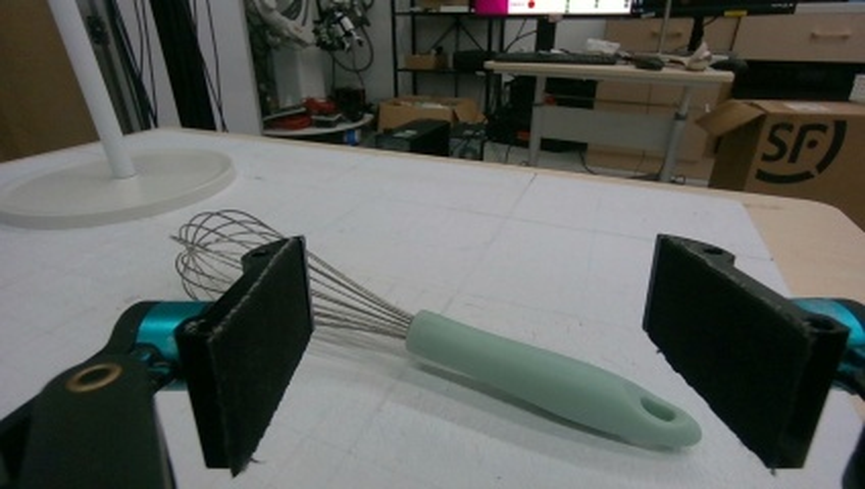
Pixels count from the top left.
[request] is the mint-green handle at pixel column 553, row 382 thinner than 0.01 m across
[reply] No
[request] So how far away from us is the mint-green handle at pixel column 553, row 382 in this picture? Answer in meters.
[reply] Looks like 0.184 m.
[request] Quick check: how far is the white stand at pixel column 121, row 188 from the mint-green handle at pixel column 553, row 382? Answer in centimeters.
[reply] They're about 43.6 cm apart.
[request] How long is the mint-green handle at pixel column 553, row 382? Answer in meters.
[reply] Probably 0.125 m.
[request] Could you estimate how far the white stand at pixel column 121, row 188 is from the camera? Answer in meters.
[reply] Somewhere near 0.422 m.
